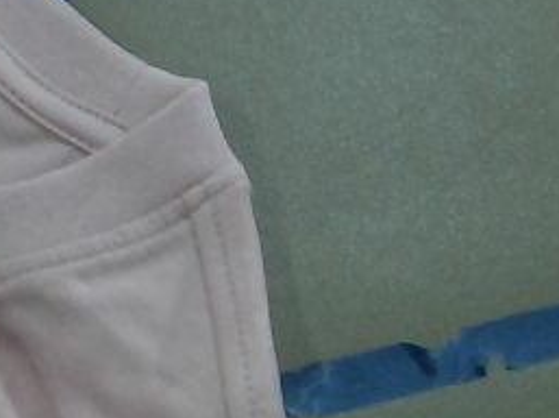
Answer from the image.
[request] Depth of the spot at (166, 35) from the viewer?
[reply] 0.215 meters
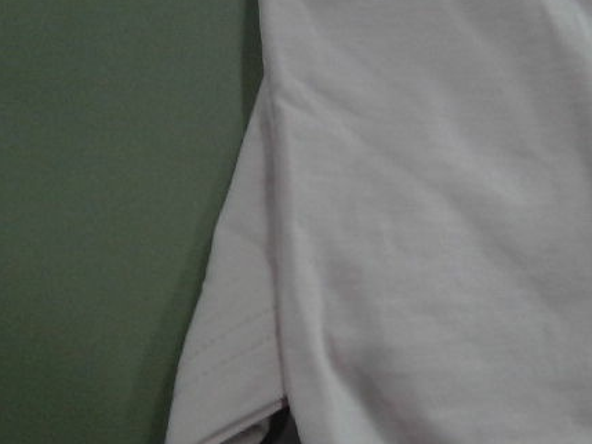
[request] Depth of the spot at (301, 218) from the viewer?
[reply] 0.159 meters
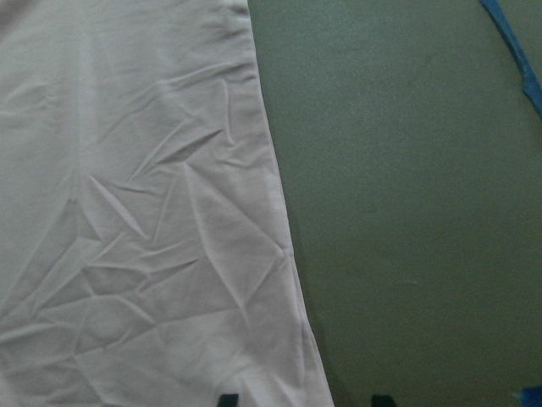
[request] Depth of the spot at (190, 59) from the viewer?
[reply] 0.244 meters
